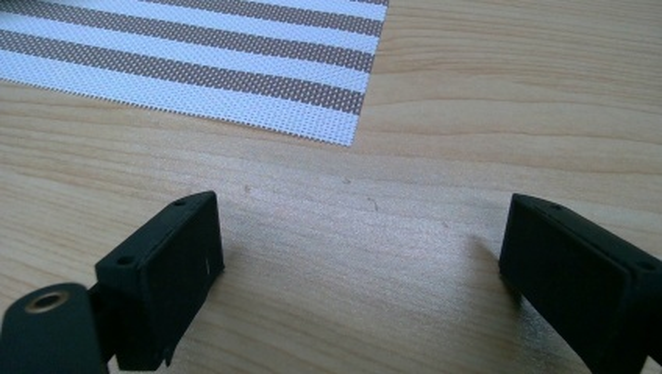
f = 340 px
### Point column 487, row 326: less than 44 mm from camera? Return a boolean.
False

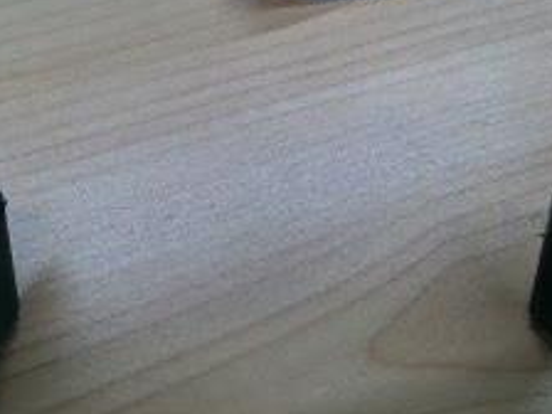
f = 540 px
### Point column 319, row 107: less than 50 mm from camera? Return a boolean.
False

